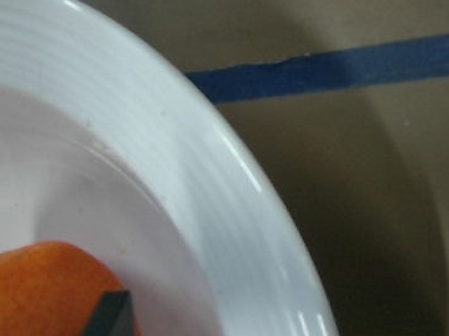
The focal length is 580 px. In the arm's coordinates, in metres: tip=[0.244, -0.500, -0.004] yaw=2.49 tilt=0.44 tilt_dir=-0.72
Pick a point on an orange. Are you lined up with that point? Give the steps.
Orange: pixel (11, 311)
Going straight down, the gripper lands at: (299, 301)
Error right in the image ≈ -0.053 m
Error up in the image ≈ 0.010 m
Image right, in the arm's axes = (cos(yaw), sin(yaw)) = (cos(2.49), sin(2.49)) = (-0.795, 0.606)
Image up, in the arm's axes = (-sin(yaw), cos(yaw)) = (-0.606, -0.795)
Move = error right * image right + error up * image up = -0.053 * (-0.795, 0.606) + 0.010 * (-0.606, -0.795) = (0.036, -0.040) m
Target = tip + move = (0.244, -0.500) + (0.036, -0.040) = (0.280, -0.540) m
Distance to move = sqrt(0.036^2 + (-0.040)^2) = 0.054 m
Lined up (within 0.02 m)? 0.054 >= 0.02, so no
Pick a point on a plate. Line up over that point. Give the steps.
Plate: pixel (22, 120)
Going straight down, the gripper lands at: (299, 301)
Error right in the image ≈ -0.077 m
Error up in the image ≈ 0.051 m
Image right, in the arm's axes = (cos(yaw), sin(yaw)) = (cos(2.49), sin(2.49)) = (-0.795, 0.606)
Image up, in the arm's axes = (-sin(yaw), cos(yaw)) = (-0.606, -0.795)
Move = error right * image right + error up * image up = -0.077 * (-0.795, 0.606) + 0.051 * (-0.606, -0.795) = (0.030, -0.087) m
Target = tip + move = (0.244, -0.500) + (0.030, -0.087) = (0.274, -0.587) m
Distance to move = sqrt(0.030^2 + (-0.087)^2) = 0.092 m
Already lined up (within 0.02 m)? 0.092 >= 0.02, so no
